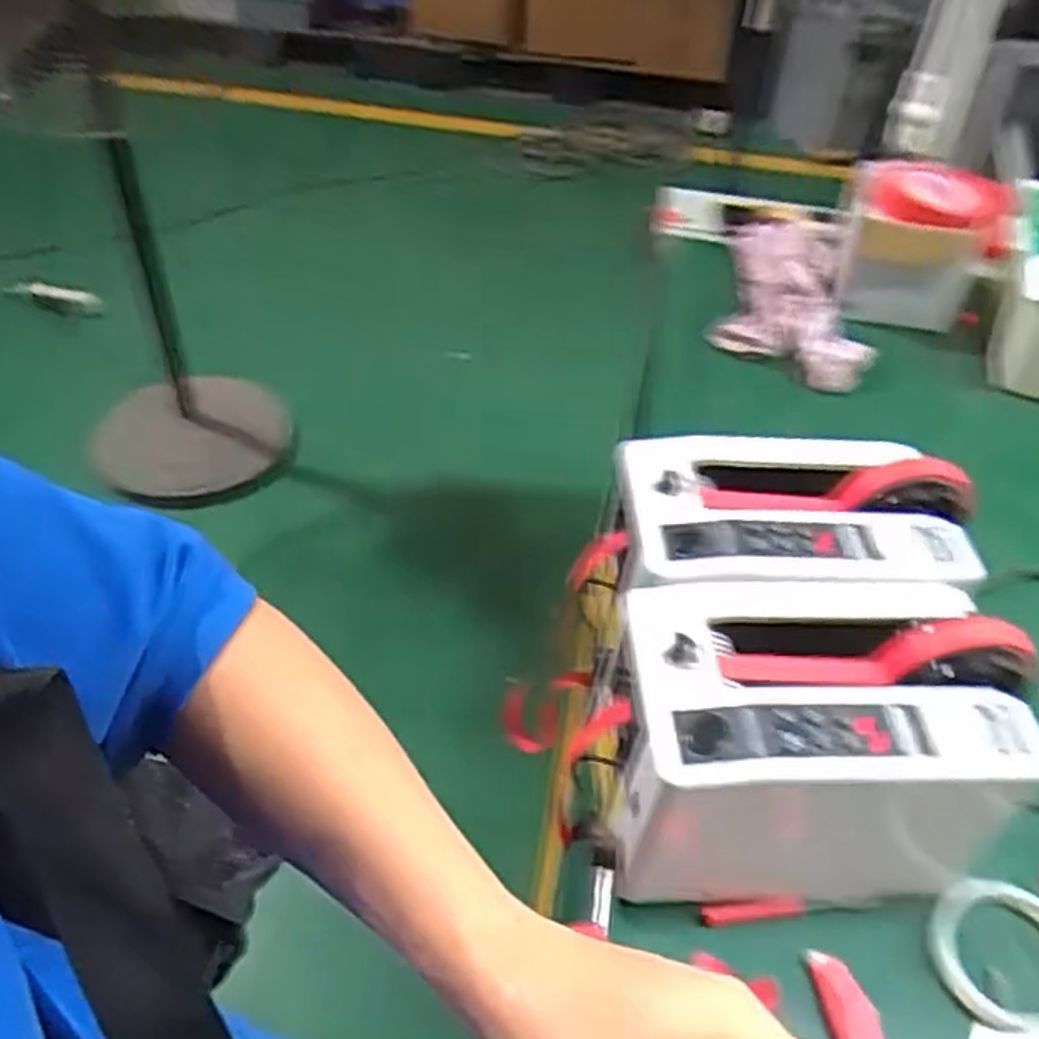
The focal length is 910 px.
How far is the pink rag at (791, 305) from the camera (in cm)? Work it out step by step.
Edge pixels: (811, 223), (812, 389)
Physical size ≈ 18.9 cm
Size in pixels = √((812 − 811)² + (389 − 223)²) = 166 px
Depth = focal length × physical size / size in pixels = 910 × 18.9 / 166 = 103.6 cm
